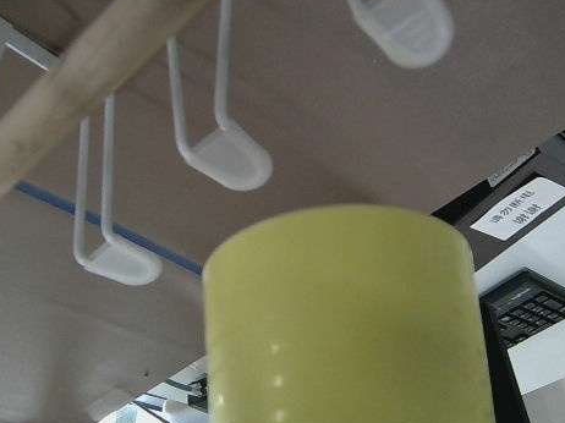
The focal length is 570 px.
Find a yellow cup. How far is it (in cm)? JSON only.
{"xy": [347, 363], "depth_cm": 10.9}
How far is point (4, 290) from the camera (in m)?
0.463
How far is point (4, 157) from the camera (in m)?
0.139
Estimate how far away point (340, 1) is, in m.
0.308
